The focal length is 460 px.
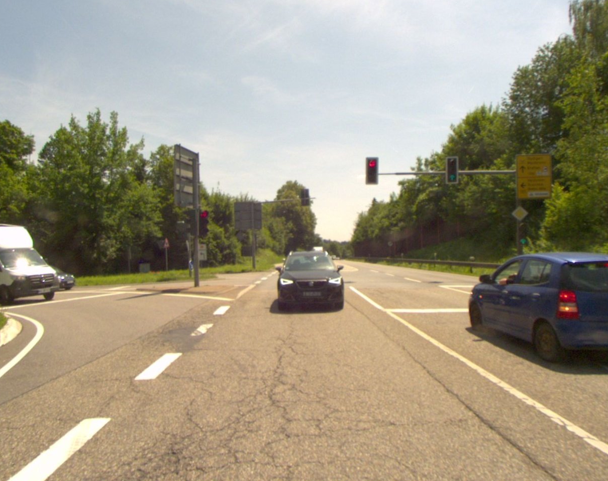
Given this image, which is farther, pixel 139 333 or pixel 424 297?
pixel 424 297

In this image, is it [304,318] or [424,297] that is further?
[424,297]

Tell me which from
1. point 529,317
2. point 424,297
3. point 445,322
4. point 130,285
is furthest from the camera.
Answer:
point 130,285

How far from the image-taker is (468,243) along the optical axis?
134ft

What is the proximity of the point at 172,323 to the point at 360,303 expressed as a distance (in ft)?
18.6

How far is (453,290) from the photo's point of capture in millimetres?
17985

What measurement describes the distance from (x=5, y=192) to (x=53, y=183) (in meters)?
6.99

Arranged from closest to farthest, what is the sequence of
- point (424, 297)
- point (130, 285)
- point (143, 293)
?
point (424, 297)
point (143, 293)
point (130, 285)

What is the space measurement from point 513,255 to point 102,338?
2780 cm

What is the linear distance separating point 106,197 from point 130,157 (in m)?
5.29

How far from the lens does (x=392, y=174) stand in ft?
80.6

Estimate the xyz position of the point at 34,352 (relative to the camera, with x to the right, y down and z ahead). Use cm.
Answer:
(-488, 202, 788)

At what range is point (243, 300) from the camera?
1543cm

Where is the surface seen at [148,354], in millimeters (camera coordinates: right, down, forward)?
(-2700, 1964, 7640)

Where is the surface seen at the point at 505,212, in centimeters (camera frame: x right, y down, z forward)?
(1379, -189, 3285)

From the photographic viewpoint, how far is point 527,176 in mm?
24134

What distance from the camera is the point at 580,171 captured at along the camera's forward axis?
25451mm

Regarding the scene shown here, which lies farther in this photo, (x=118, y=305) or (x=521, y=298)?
(x=118, y=305)

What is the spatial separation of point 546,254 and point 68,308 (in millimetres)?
24284

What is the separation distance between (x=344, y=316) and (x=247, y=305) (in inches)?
159

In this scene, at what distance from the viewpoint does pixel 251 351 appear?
768 centimetres

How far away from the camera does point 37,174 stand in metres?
44.7

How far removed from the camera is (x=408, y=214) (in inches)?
2250
